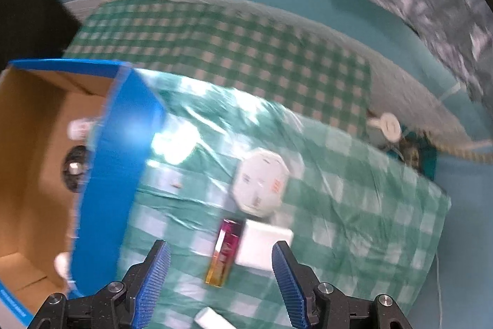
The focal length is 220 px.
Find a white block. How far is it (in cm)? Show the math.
Location: (263, 247)
Edge pixels: (258, 269), (269, 224)
Apparent span = √((269 - 258)² + (269 - 224)²) = 46 px
True span ≈ 4.9 cm
Depth = focal length × true span / apparent span = 220 × 4.9 / 46 = 23.4 cm
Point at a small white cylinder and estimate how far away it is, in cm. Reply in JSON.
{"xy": [216, 324], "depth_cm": 21.9}
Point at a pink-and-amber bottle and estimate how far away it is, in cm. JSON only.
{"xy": [225, 255], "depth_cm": 23.2}
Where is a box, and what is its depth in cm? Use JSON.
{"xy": [117, 174], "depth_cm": 18.3}
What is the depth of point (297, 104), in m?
0.574
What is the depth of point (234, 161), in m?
0.241
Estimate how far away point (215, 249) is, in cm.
23.5
